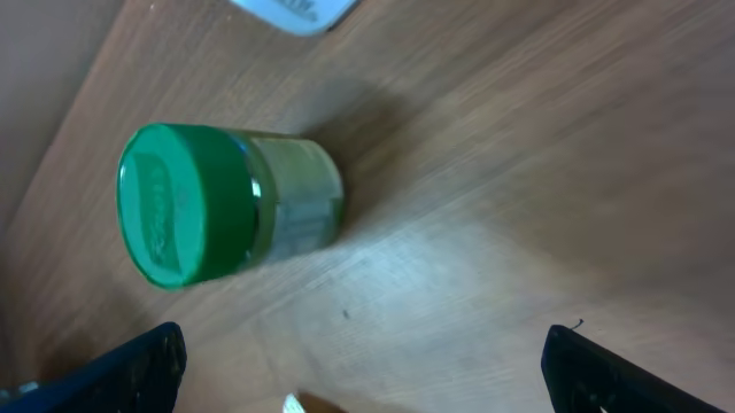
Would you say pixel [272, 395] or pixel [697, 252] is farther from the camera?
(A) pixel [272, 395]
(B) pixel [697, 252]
(A)

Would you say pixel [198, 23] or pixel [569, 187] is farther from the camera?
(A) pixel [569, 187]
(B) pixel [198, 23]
(B)

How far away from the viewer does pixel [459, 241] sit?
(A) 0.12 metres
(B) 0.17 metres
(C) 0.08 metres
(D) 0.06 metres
(B)

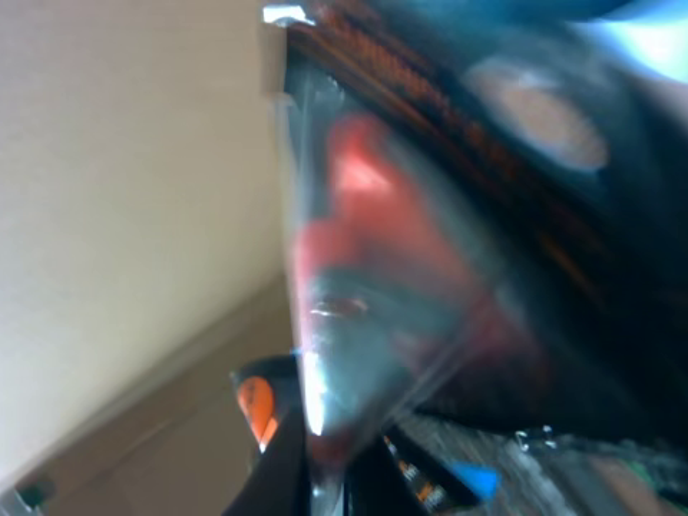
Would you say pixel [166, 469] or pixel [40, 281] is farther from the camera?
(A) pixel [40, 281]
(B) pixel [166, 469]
(B)

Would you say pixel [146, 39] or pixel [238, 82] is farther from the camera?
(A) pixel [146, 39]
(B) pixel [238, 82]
(B)

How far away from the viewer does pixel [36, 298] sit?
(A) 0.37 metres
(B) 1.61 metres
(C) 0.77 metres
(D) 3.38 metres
(A)

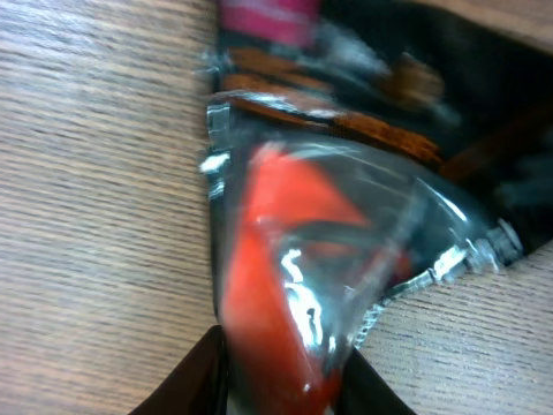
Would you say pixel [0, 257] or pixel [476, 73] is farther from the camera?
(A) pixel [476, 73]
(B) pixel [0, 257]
(B)

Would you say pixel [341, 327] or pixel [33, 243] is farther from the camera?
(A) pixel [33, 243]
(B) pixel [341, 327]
(A)

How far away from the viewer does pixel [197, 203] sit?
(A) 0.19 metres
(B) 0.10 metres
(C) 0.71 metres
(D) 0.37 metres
(B)

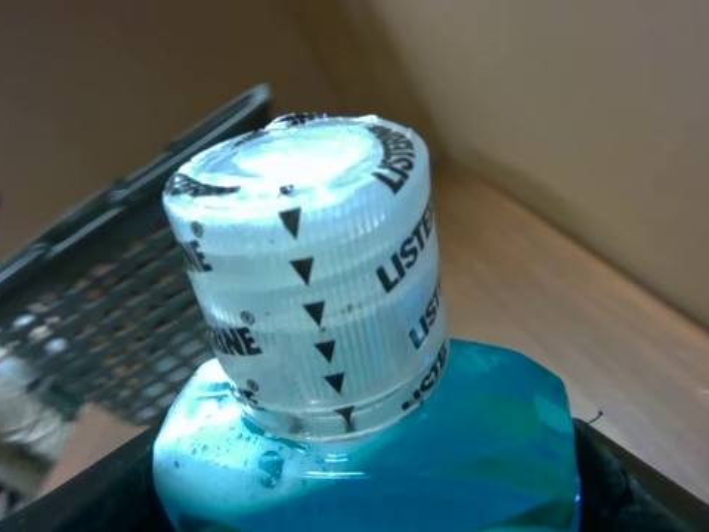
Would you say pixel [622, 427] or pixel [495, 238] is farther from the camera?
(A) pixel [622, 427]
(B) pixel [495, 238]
(B)

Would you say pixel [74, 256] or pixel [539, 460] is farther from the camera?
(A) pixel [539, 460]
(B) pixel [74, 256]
(B)

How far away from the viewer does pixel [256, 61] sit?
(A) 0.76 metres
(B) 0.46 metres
(A)

